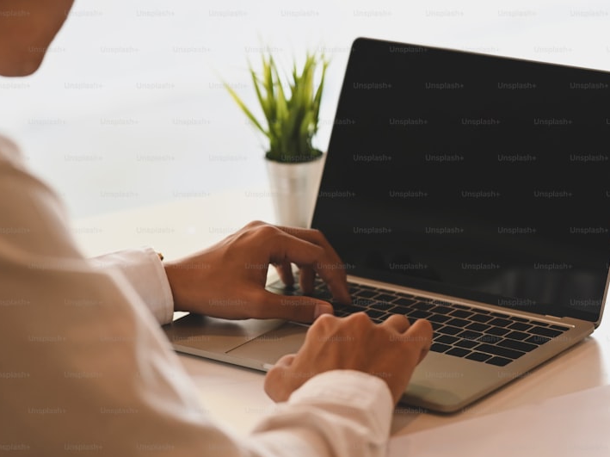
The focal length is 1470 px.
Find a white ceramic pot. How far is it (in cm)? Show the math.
Location: (295, 189)
Edges: (291, 225), (298, 163)
Span in the image = sqrt((298 - 291)^2 + (225 - 163)^2) = 62 px
Physical span ≈ 6.1 cm
Depth = focal length * physical span / span in the image = 1470 * 6.1 / 62 = 144.6 cm
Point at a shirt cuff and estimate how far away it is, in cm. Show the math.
Location: (351, 395)
Edges: (304, 383), (392, 407)
Span in the image = sqrt((392 - 304)^2 + (407 - 383)^2) = 91 px
Physical span ≈ 6.2 cm
Depth = focal length * physical span / span in the image = 1470 * 6.2 / 91 = 100.2 cm
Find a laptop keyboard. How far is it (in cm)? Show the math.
Location: (451, 324)
Edges: (315, 291), (561, 334)
Span in the image = sqrt((561 - 315)^2 + (334 - 291)^2) = 250 px
Physical span ≈ 20.2 cm
Depth = focal length * physical span / span in the image = 1470 * 20.2 / 250 = 118.8 cm
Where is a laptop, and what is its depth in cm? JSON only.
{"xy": [464, 213], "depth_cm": 127.4}
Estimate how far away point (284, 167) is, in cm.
140.9
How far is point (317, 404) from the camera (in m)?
0.978
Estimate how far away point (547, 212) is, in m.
1.223
